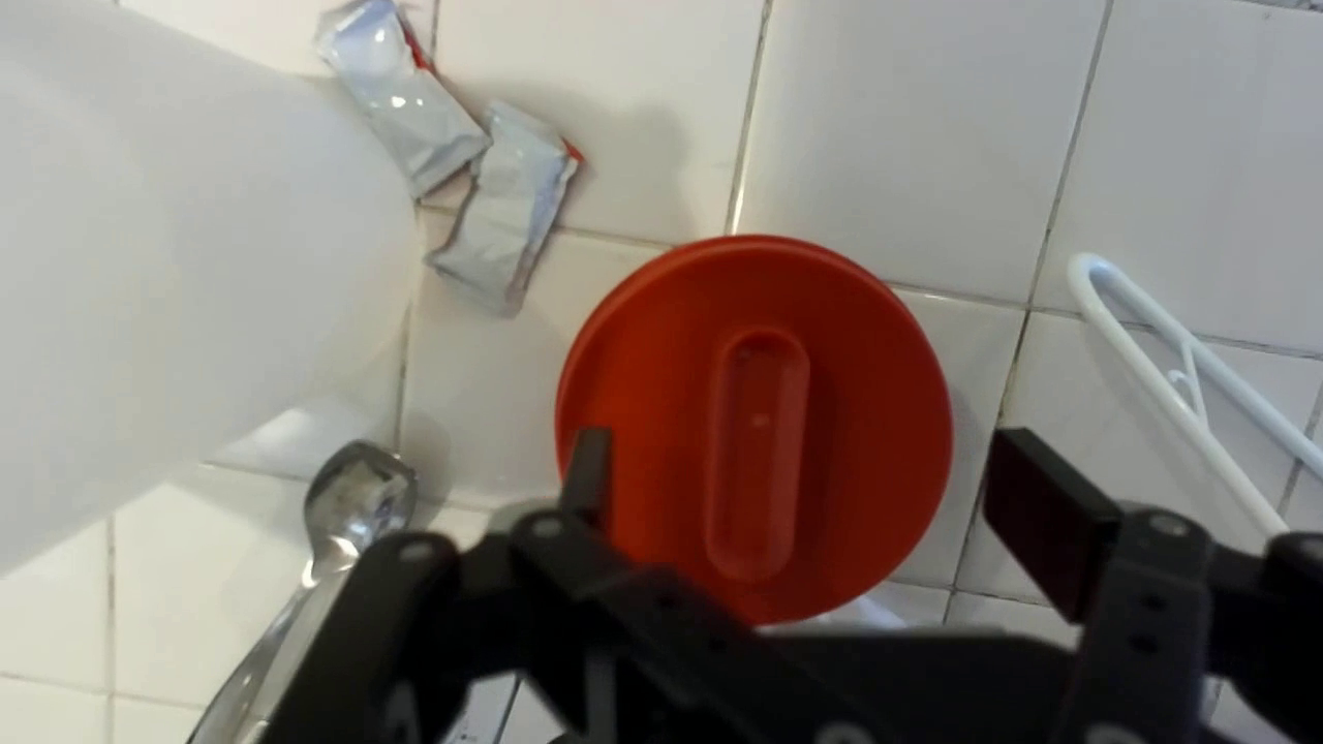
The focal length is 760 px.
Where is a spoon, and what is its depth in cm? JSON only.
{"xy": [360, 499], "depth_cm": 27.2}
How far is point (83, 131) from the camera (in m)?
0.13
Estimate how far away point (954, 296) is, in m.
0.27
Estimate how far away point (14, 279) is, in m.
0.11
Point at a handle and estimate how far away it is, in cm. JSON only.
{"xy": [760, 385], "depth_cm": 20.8}
